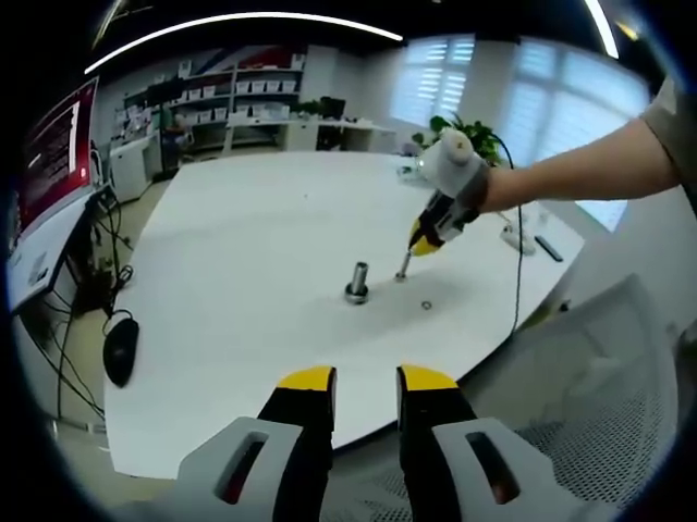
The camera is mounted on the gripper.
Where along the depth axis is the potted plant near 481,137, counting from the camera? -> From the viewpoint of this photo, the potted plant near 481,137 is 800 mm away.
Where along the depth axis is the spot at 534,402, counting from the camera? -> From the viewpoint of this photo, the spot at 534,402 is 237 mm away.
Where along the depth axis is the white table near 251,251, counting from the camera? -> From the viewpoint of this photo, the white table near 251,251 is 407 mm away.
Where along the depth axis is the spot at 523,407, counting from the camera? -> From the viewpoint of this photo, the spot at 523,407 is 232 mm away.
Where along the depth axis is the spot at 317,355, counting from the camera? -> From the viewpoint of this photo, the spot at 317,355 is 278 mm away.
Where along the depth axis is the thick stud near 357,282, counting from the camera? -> From the viewpoint of this photo, the thick stud near 357,282 is 340 mm away.
